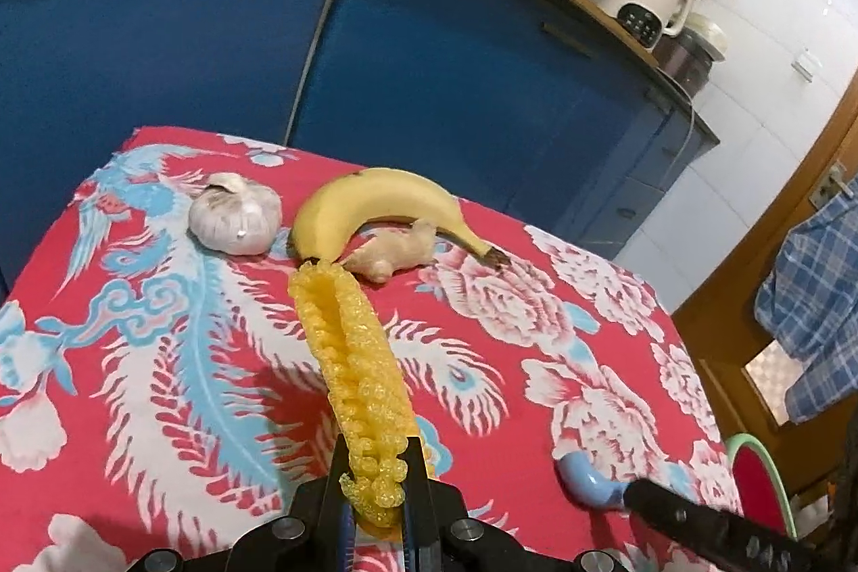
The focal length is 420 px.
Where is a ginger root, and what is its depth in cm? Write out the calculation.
Pixel: (389, 250)
Edges: (381, 229), (398, 269)
Apparent span = √((398 - 381)² + (269 - 229)²) = 43 px
Actual span ≈ 2.7 cm
Distance from the camera = focal length · actual span / apparent span = 420 · 2.7 / 43 = 26.4 cm
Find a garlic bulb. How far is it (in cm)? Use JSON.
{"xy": [235, 217], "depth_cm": 20.7}
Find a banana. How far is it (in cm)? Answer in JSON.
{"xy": [348, 201], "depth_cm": 24.6}
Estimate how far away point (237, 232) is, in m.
0.21
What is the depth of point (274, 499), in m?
0.15
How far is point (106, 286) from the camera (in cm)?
18.5
